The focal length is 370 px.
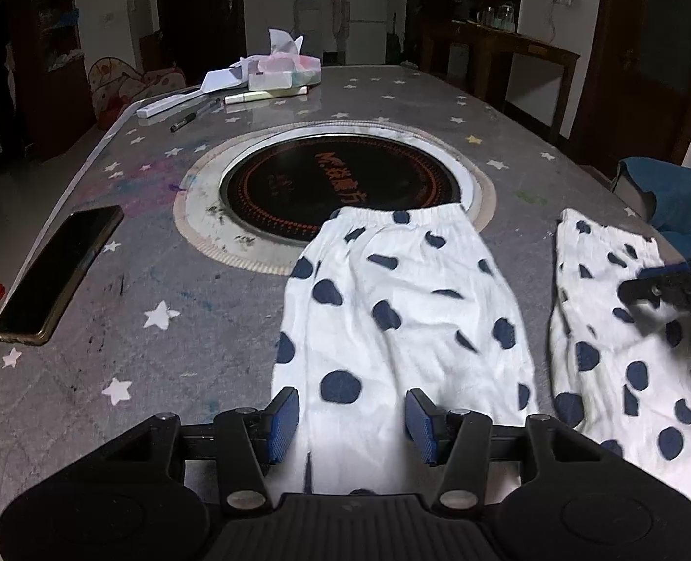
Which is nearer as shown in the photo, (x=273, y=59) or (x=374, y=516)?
(x=374, y=516)

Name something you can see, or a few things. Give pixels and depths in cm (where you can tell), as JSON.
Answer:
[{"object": "round black cooktop", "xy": [341, 188], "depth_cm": 34.0}, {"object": "blue chair", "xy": [669, 198]}, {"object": "phone", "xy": [61, 272], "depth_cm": 24.0}, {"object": "tissue box", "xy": [284, 73], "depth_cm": 53.6}]

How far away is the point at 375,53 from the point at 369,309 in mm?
4567

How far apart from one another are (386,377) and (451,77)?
4419 millimetres

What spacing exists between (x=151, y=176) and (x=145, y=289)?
206 millimetres

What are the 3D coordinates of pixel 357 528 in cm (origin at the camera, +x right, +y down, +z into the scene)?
(0.2, 4.1, 5.1)

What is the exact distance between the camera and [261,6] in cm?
345.2

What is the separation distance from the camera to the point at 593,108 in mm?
1755

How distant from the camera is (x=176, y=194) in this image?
33.5cm

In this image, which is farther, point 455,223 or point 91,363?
point 455,223

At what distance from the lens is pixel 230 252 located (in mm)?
266

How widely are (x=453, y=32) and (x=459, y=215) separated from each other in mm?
2308

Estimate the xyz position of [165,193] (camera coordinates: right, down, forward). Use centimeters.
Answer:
(-18.5, -9.2, 33.7)

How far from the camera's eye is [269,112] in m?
0.514

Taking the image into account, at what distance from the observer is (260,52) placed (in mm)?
3845

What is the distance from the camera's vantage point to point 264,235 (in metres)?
0.281

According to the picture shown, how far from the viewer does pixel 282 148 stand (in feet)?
1.354

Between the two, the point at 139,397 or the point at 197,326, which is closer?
the point at 139,397
